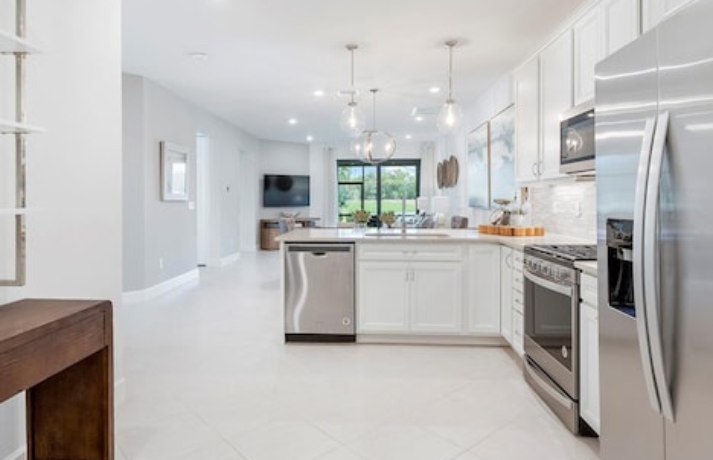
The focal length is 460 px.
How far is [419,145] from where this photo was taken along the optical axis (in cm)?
1153

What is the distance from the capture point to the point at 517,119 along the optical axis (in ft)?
13.7

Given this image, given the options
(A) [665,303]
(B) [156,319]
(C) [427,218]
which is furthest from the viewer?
(C) [427,218]

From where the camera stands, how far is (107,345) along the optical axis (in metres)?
1.94

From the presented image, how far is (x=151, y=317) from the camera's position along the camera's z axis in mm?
4636

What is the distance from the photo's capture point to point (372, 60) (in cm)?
469

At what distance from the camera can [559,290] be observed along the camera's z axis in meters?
2.60

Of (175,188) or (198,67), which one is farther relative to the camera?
(175,188)

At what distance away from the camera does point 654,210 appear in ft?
4.34

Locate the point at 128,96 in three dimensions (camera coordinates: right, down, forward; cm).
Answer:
(-262, -153, 506)

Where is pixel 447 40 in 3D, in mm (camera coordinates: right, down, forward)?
(806, -1706, 4105)

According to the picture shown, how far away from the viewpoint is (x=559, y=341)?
8.71 feet

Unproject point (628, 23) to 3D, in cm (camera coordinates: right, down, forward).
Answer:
(149, -114, 258)

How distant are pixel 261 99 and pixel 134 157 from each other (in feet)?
6.70

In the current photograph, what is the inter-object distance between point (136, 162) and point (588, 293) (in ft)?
15.7

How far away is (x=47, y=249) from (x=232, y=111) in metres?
5.66

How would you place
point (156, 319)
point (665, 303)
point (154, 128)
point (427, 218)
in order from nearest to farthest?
point (665, 303)
point (156, 319)
point (154, 128)
point (427, 218)

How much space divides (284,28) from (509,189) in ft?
10.0

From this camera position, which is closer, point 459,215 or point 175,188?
point 175,188

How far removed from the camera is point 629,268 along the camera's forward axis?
1588 mm

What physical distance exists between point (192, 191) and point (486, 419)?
5.39 m

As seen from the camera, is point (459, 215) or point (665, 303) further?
point (459, 215)

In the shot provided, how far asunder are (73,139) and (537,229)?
351 cm
